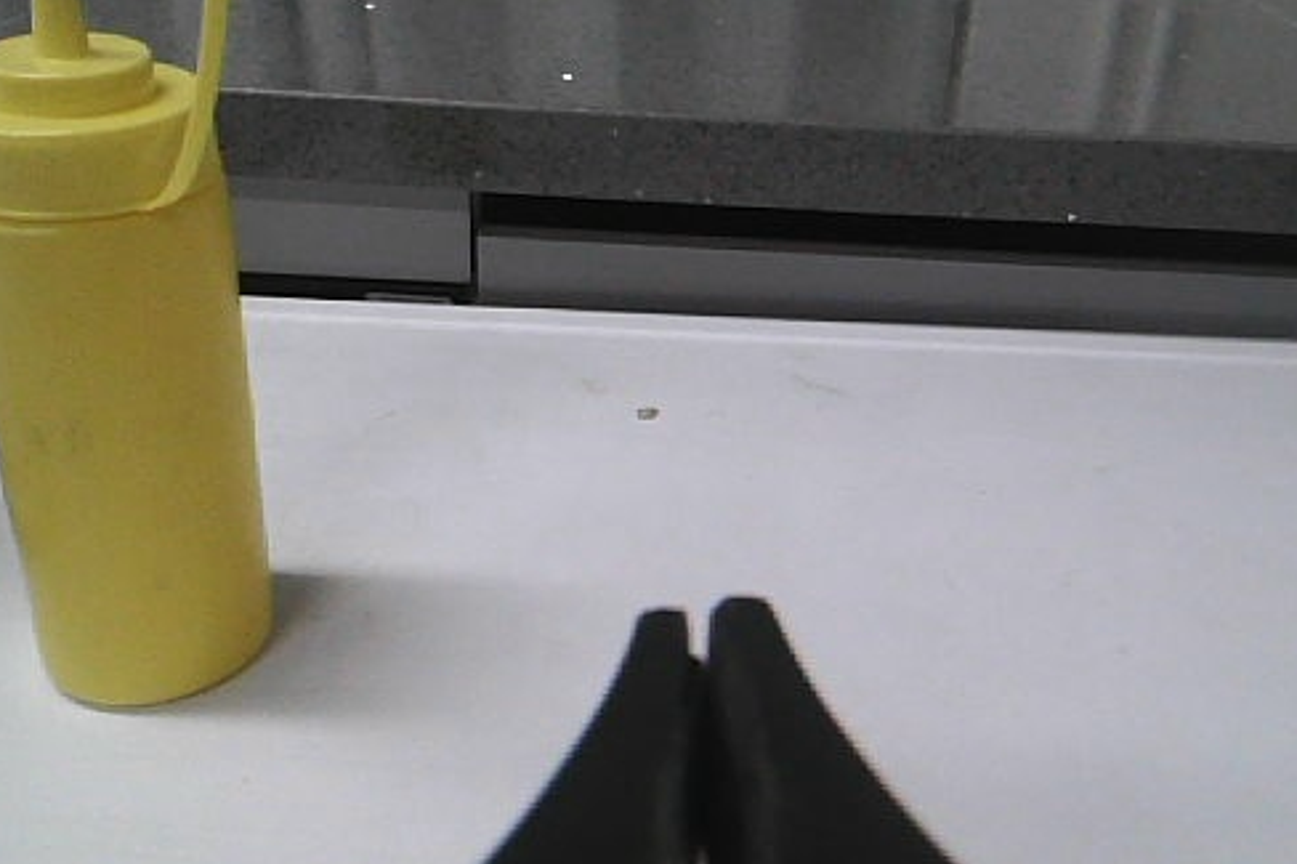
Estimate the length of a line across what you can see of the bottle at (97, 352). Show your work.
True span ≈ 17.7 cm
Edges: (95, 34), (101, 706)
Apparent span = √((101 − 95)² + (706 − 34)²) = 672 px
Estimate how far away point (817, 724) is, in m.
0.091
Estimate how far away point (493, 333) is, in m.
0.573
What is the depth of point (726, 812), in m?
0.088
